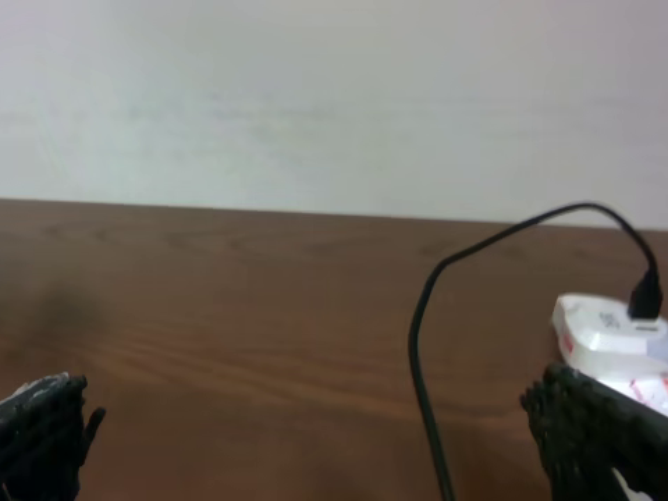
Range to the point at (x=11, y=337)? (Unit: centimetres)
41.3 centimetres.
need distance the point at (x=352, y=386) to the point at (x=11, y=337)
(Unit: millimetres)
333 millimetres.
